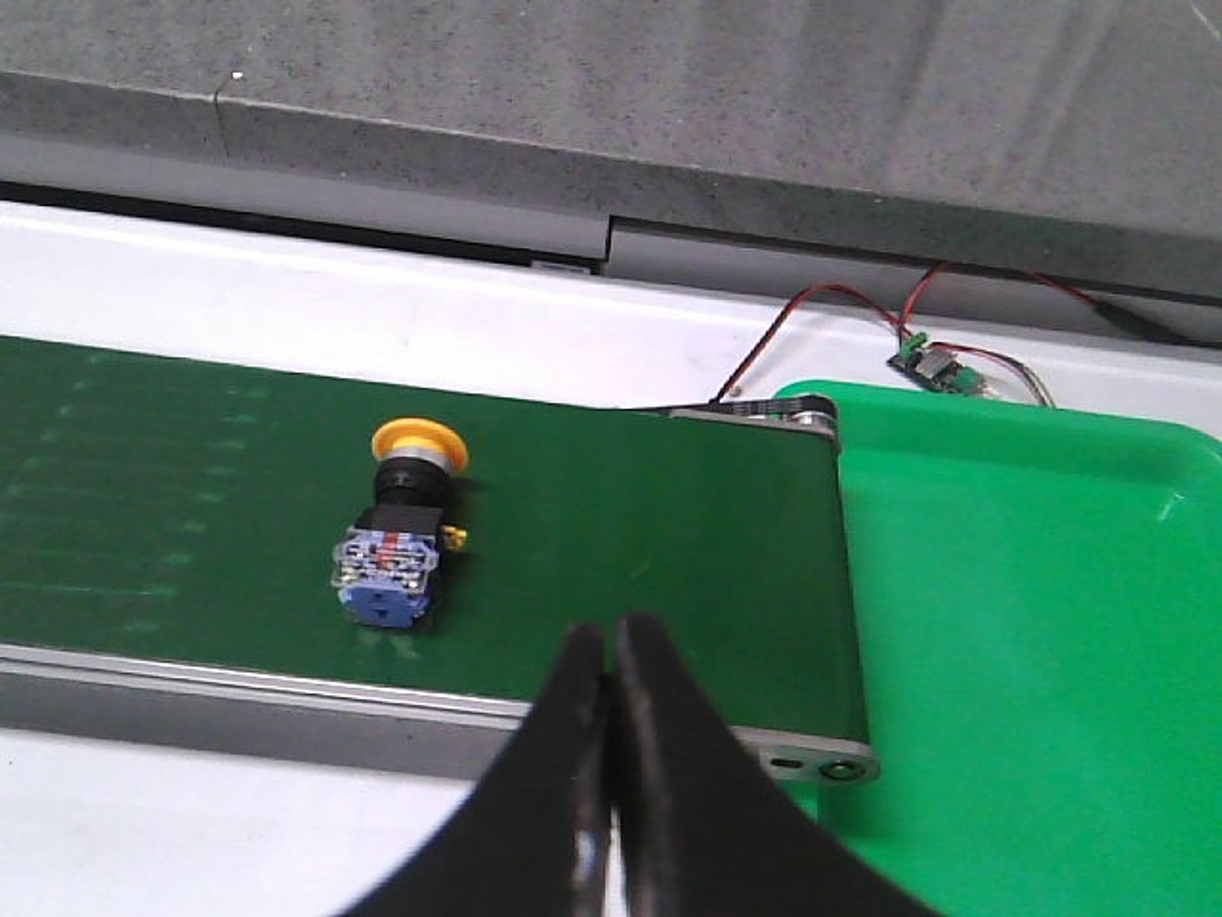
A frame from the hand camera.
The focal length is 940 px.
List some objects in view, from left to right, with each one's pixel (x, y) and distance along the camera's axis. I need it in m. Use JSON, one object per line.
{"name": "dark green tray", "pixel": [151, 507], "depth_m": 0.366}
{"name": "small green circuit board", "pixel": [930, 367], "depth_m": 0.557}
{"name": "bright green tray", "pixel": [1039, 591], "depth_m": 0.463}

